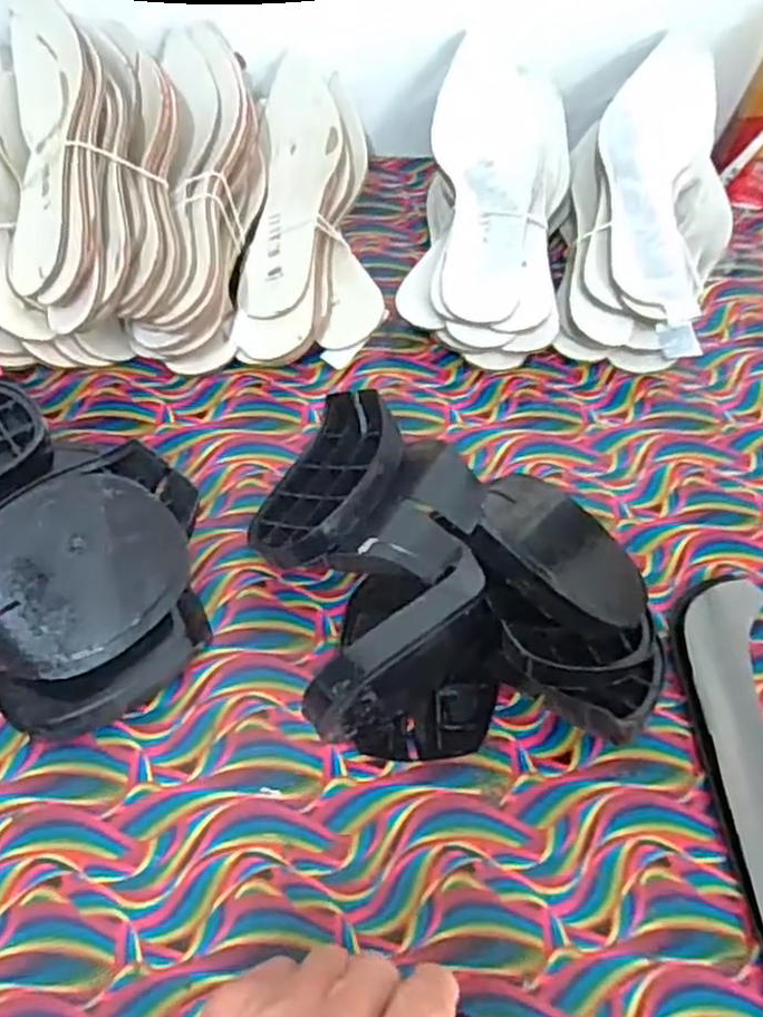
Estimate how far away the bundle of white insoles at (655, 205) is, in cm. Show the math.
Endpoints: (670, 34), (631, 372)
True span ≈ 26.8 cm
Span in the image = √((670 − 631)² + (372 − 34)²) = 340 px
Focal length ≈ 800 px
Distance from the camera = focal length × true span ÷ span in the image = 800 × 26.8 ÷ 340 = 63.1 cm
